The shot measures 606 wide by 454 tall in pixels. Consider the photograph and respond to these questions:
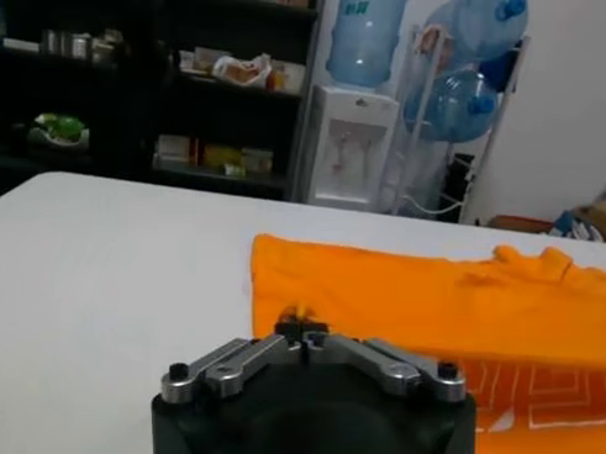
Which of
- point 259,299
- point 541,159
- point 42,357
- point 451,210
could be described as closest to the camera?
point 42,357

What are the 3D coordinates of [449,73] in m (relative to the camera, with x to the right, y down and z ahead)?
(0.581, -0.609, 1.645)

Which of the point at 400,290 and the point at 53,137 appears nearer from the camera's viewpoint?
the point at 400,290

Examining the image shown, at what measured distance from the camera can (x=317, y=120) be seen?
5.381 feet

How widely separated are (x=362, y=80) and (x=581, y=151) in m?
1.386

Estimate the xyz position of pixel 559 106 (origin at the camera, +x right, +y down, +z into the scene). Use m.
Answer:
(1.287, -0.604, 2.107)

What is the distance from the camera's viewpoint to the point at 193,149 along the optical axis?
1822 millimetres

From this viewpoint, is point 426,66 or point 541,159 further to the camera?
point 541,159

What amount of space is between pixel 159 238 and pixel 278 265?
137 mm

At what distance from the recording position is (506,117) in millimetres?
2099

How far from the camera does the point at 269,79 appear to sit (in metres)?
1.614

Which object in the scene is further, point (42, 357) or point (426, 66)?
point (426, 66)

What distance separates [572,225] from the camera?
6.906ft

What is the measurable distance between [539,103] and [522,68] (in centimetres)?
20.7

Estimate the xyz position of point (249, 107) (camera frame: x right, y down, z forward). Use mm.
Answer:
(-243, -539, 1832)

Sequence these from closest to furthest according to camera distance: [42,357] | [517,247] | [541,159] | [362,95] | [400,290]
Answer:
1. [42,357]
2. [400,290]
3. [517,247]
4. [362,95]
5. [541,159]

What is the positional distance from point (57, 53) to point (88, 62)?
12.5 cm

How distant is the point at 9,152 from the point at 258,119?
996mm

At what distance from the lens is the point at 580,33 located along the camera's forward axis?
6.456 feet

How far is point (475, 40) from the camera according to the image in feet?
4.927

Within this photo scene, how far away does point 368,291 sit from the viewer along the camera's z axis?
410 mm

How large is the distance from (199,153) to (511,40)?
1.318 metres

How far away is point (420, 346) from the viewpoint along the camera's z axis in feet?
1.128
